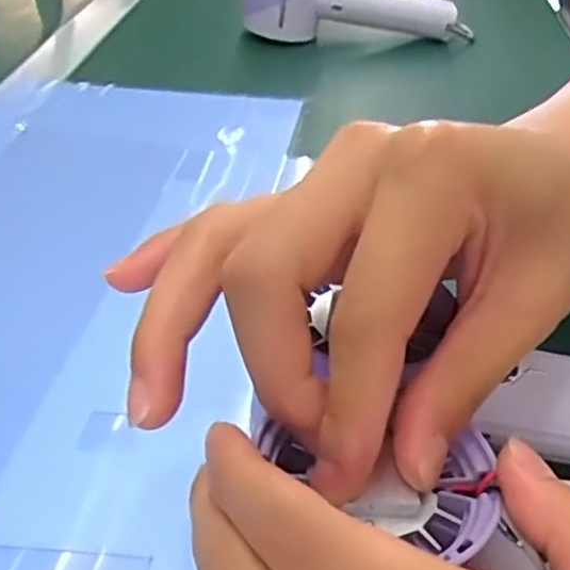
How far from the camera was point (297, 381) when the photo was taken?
0.162 metres

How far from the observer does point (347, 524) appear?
0.441 feet

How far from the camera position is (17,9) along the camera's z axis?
6.748ft

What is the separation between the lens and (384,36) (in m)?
0.626

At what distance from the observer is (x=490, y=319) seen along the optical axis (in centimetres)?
17.5

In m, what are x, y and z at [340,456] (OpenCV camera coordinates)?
(0.013, 0.040, 0.156)

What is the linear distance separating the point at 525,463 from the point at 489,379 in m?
0.024

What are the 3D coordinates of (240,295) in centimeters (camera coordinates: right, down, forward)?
(-0.9, 0.3, 16.0)

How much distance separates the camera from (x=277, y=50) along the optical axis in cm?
60.2

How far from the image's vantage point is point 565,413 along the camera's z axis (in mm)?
218

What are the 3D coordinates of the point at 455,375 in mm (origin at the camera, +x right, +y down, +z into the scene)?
(43, 23, 171)

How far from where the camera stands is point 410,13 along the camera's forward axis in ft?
2.064

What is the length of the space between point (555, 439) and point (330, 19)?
47.8 centimetres

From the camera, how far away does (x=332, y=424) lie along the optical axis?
0.519 feet
